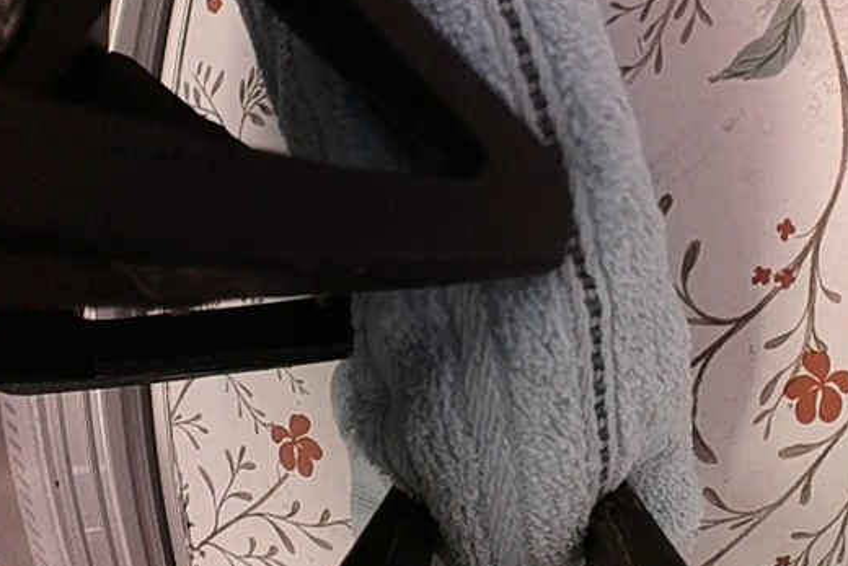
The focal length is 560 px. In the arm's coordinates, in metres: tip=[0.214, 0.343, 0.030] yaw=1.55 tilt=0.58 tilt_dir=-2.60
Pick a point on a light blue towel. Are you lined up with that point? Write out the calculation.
Light blue towel: at (511, 400)
Spot straight below the gripper: (512, 492)
Error right in the picture ≈ 0.005 m
Error up in the picture ≈ 0.024 m
Picture right, in the arm's axes = (cos(yaw), sin(yaw)) = (cos(1.55), sin(1.55)) = (0.021, 1.000)
Picture up, in the arm's axes = (-sin(yaw), cos(yaw)) = (-1.000, 0.021)
Move = error right × picture right + error up × picture up = 0.005 × (0.021, 1.000) + 0.024 × (-1.000, 0.021) = (-0.024, 0.006) m
Goal = tip + move = (0.214, 0.343) + (-0.024, 0.006) = (0.190, 0.349) m
Length of the move = √((-0.024)² + 0.006²) = 0.025 m
Lined up (within 0.02 m)? 0.025 ≥ 0.02, so no
